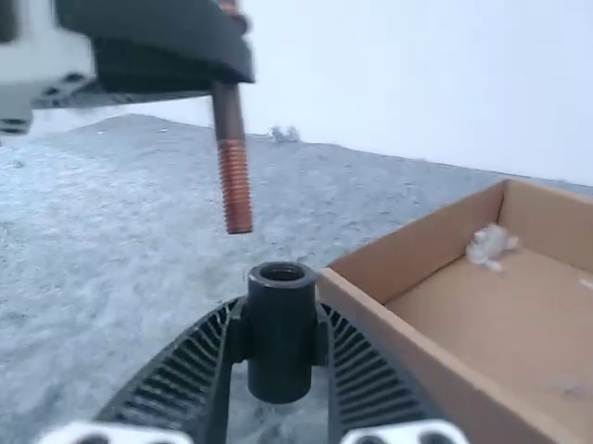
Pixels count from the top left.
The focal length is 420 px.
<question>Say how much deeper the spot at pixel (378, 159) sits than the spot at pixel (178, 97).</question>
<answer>31.6cm</answer>
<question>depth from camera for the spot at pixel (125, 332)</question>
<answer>19.6cm</answer>
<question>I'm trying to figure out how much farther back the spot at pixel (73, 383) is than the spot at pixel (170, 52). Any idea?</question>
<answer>7.9cm</answer>
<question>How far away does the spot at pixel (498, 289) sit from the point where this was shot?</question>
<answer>21.6cm</answer>
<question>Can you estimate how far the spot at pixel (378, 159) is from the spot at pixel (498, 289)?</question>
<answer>25.0cm</answer>
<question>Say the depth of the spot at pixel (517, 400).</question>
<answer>11.0cm</answer>
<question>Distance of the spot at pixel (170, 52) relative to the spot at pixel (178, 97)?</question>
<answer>3.7cm</answer>
